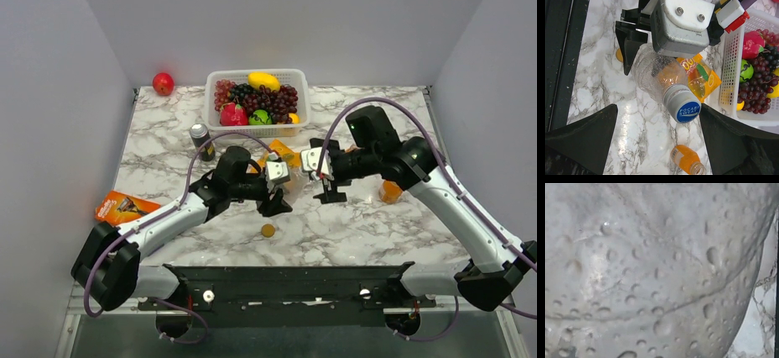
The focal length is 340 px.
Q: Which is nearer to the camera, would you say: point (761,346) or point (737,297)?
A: Point (737,297).
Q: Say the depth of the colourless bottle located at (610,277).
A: 2.1 inches.
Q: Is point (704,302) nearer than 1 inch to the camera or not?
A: No.
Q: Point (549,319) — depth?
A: 2.1 inches.
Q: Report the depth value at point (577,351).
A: 2.3 inches.
